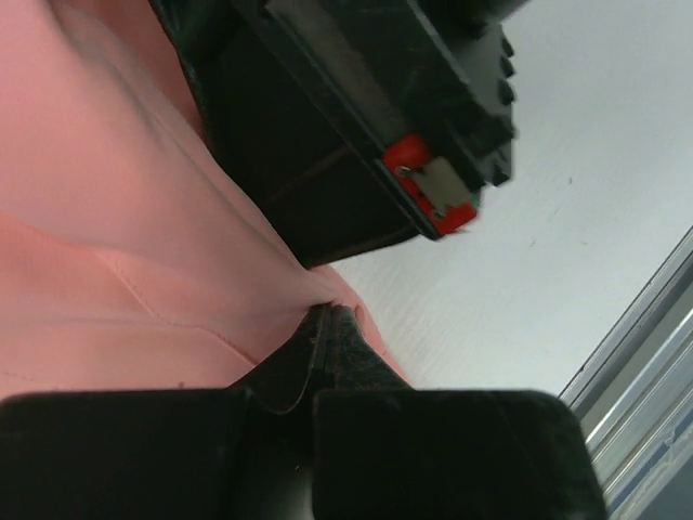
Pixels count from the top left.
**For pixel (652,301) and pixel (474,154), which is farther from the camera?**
Pixel (652,301)

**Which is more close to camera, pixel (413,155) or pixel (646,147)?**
Pixel (413,155)

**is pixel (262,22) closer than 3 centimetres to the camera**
Nope

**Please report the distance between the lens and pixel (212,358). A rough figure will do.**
16 centimetres

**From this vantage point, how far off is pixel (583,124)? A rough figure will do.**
17 centimetres

